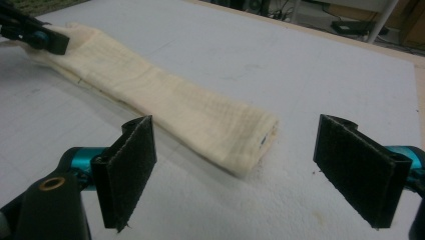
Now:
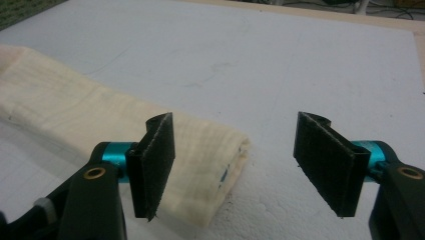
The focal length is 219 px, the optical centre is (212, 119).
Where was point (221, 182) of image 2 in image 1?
[261, 144]
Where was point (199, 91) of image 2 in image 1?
[235, 83]
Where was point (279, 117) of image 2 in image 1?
[300, 112]
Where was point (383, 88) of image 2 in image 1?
[385, 103]
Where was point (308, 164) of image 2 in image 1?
on the gripper
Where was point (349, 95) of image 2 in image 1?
[357, 104]
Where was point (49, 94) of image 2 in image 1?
[112, 67]
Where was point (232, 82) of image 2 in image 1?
[262, 80]
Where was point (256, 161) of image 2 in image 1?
[281, 140]
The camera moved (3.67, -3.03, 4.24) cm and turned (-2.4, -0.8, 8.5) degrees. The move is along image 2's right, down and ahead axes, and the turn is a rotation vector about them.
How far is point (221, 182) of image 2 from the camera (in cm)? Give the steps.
In image 1: (261, 144)
Lens distortion: small
Without the rotation = (261, 144) rotated by (2.4, 0.8, -8.5) degrees = (267, 127)
Parallax in y = 127 - 182 = -55 px
Pixels from centre = 127 - 119 = 8 px
Depth = (focal length * move down - pixels from centre * move ahead) / parallax = (219 * (-3.03) - 8 * 4.24) / (-55) = (-663.57 - 33.92) / (-55) = -697.49 / (-55) = 12.7 cm
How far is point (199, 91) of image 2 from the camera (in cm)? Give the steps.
In image 1: (235, 83)
Lens distortion: small
Without the rotation = (235, 83) rotated by (2.4, 0.8, -8.5) degrees = (232, 70)
Parallax in x = 232 - 199 = 33 px
Pixels from centre = 232 - 212 = 20 px
Depth = (focal length * move right - pixels from centre * move ahead) / parallax = (219 * 3.67 - 20 * 4.24) / 33 = (803.73 - 84.8) / 33 = 718.93 / 33 = 21.8 cm
